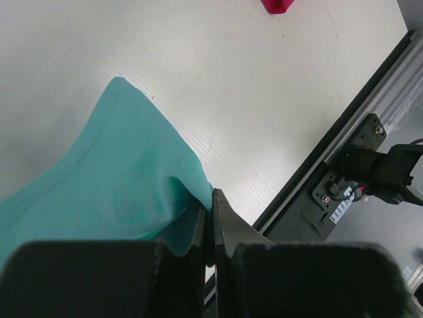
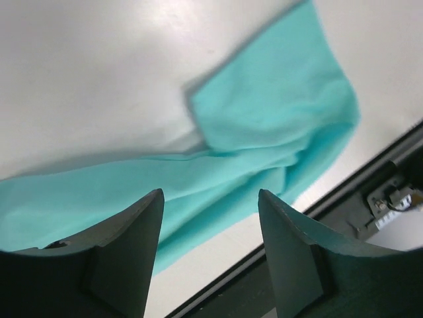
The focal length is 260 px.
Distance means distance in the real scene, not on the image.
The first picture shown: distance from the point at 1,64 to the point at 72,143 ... 98 millimetres.
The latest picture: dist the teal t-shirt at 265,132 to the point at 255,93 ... 45 millimetres.
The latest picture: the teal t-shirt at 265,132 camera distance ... 278 millimetres.
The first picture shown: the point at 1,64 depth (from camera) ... 255 millimetres.
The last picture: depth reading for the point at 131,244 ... 90 millimetres.
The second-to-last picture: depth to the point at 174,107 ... 336 millimetres.
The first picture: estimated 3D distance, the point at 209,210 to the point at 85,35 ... 266 millimetres.
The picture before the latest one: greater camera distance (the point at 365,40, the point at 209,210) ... The point at 365,40.
